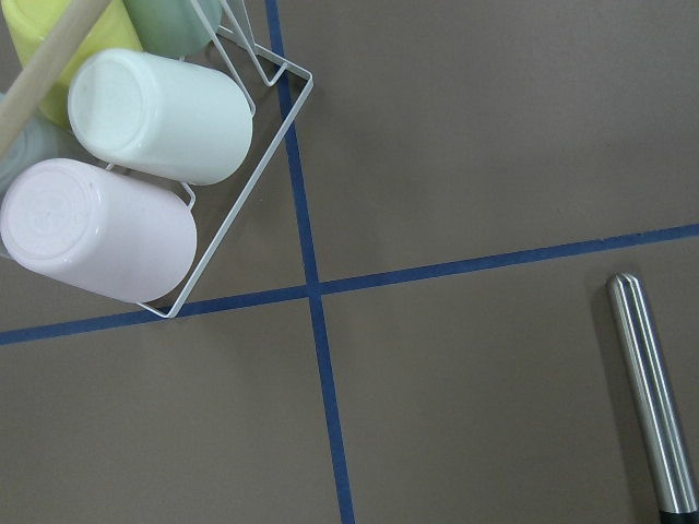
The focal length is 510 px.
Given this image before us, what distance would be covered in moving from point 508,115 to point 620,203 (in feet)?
0.380

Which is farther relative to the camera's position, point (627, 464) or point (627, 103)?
point (627, 103)

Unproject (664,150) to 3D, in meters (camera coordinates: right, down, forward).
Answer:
(0.260, -0.095, 0.419)

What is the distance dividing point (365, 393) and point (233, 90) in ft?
0.765

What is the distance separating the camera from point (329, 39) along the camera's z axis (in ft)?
1.407

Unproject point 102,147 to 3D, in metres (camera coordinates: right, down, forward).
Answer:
(-0.125, -0.059, 0.256)

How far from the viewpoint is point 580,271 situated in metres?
0.403

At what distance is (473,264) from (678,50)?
0.860 feet

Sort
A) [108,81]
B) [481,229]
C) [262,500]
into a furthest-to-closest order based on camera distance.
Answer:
[481,229], [262,500], [108,81]

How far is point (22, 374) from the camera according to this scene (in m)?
0.383

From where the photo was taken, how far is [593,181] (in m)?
0.414

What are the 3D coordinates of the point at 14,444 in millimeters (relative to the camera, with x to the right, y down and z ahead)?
(-249, 134, 375)

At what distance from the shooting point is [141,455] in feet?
1.233

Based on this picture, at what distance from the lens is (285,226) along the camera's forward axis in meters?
0.404

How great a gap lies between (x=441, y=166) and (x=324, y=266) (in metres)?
0.126

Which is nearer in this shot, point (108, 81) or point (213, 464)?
point (108, 81)

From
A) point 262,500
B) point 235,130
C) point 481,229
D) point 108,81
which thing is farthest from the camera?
point 481,229

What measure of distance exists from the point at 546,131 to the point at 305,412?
0.978ft

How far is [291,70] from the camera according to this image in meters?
0.420

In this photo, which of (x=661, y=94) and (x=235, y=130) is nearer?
(x=235, y=130)

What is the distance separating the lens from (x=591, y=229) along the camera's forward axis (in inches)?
16.06

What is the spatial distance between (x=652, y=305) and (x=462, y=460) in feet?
0.634

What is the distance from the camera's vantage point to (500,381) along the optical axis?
0.389 meters
